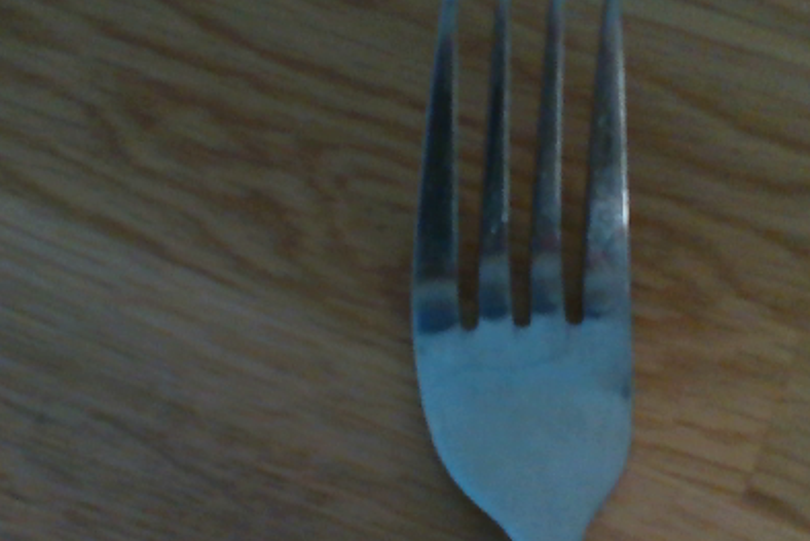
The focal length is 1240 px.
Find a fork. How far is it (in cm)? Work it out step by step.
Position in the image: (525, 400)
Opposite edges: (422, 404), (630, 404)
Size in the image = 630 - 422 = 208 px
Physical size ~ 2.6 cm
Distance from the camera = focal length * physical size / size in the image = 1240 * 2.6 / 208 = 15.5 cm
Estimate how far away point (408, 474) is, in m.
0.159
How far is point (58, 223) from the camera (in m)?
0.166
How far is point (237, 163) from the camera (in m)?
0.167
